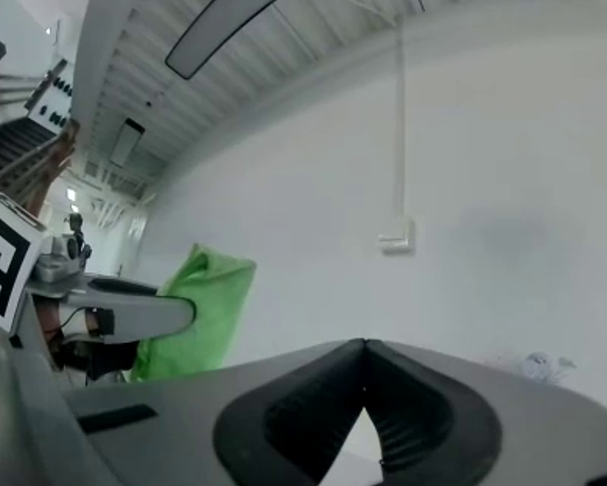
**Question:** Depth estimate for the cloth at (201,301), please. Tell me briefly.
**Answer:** Relative to the camera, the cloth at (201,301) sits at a depth of 207 mm.

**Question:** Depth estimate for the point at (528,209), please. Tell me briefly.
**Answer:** Relative to the camera, the point at (528,209) sits at a depth of 367 mm.

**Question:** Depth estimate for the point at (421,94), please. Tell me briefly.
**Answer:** Relative to the camera, the point at (421,94) sits at a depth of 661 mm.

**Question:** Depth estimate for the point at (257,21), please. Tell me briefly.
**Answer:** Relative to the camera, the point at (257,21) sits at a depth of 1122 mm.

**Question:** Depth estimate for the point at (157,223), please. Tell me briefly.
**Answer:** Relative to the camera, the point at (157,223) sits at a depth of 2420 mm.

